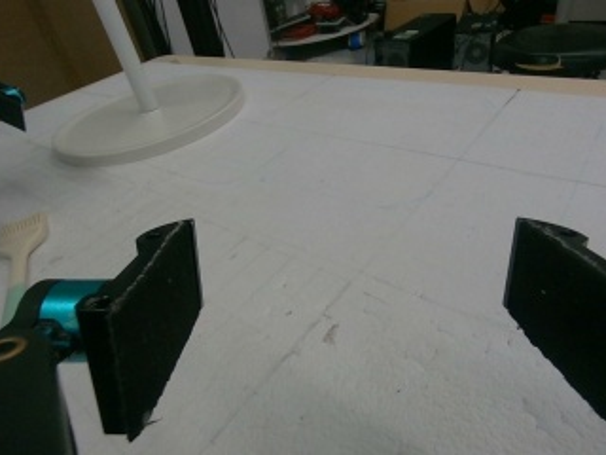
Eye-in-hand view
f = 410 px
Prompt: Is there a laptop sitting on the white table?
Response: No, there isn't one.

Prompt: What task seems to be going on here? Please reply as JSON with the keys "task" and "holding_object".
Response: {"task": "unclear; an open gripper is over a mostly empty white table", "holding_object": false}

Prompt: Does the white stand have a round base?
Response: Yes, it's round.

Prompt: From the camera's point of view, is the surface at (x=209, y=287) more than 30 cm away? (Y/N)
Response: N.

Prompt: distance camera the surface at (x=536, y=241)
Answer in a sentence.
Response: The surface at (x=536, y=241) has a depth from the camera of 8.9 cm.

